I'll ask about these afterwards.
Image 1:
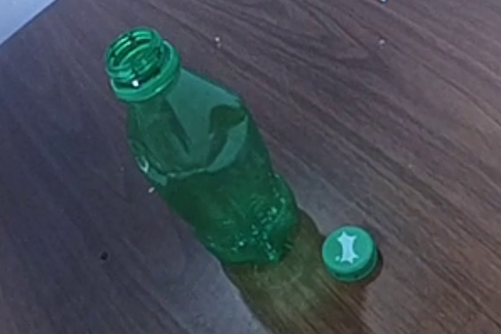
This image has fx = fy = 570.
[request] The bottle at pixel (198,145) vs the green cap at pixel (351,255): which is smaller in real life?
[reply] the green cap
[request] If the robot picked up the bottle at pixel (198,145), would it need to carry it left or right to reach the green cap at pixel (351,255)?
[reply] right
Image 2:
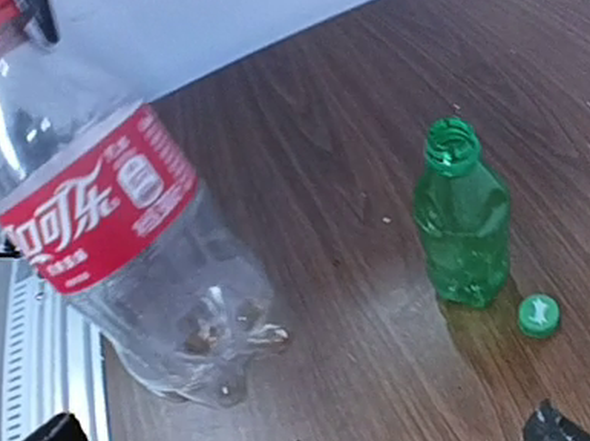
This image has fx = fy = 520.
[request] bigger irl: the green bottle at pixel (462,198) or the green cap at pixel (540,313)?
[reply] the green bottle
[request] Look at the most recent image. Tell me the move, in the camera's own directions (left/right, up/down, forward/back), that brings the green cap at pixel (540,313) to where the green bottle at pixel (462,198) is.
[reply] left 77 millimetres, then up 84 millimetres, then back 44 millimetres
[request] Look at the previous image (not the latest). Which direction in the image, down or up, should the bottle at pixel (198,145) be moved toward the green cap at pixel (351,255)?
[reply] down
